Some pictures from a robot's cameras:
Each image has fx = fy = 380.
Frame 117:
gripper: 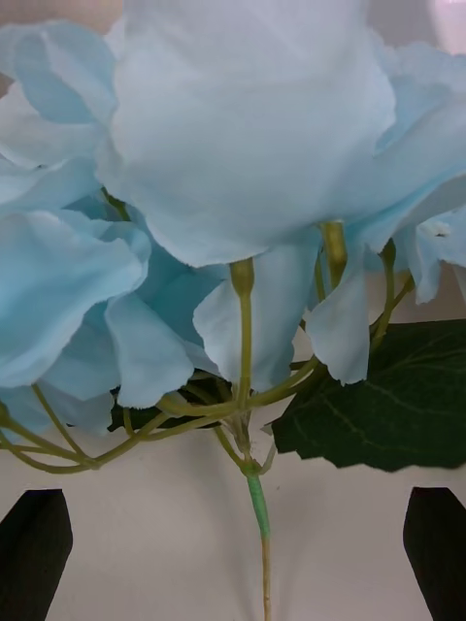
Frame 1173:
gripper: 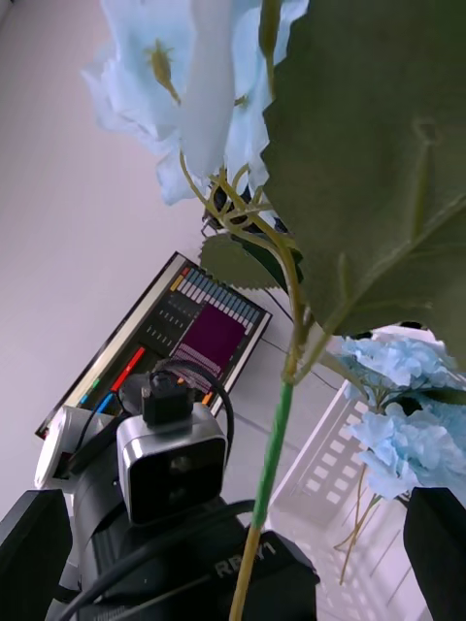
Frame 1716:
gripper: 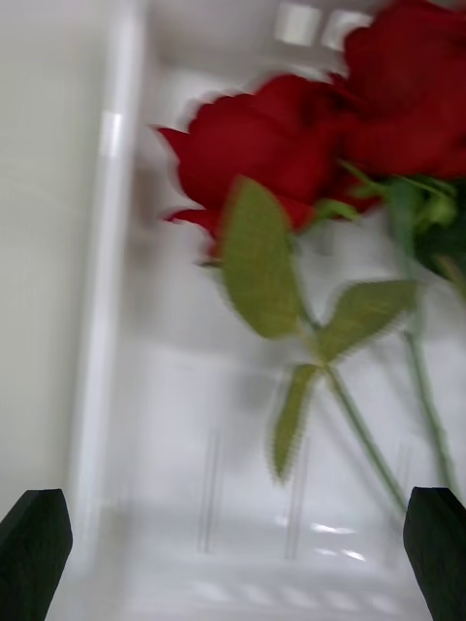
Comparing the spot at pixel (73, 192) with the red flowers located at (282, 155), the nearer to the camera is the red flowers located at (282, 155).
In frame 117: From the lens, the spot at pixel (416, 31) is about 11.9 cm away.
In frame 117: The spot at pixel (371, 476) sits 15.0 cm from the camera.
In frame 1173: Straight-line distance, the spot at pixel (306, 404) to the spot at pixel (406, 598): 166.3 cm.
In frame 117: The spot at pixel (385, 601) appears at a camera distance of 16.1 cm.
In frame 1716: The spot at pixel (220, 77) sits 21.1 cm from the camera.
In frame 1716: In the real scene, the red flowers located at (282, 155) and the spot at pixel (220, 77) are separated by 10.0 cm, point to point.
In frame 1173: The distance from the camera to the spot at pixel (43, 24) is 200.5 cm.
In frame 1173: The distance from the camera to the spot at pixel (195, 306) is 201.2 cm.
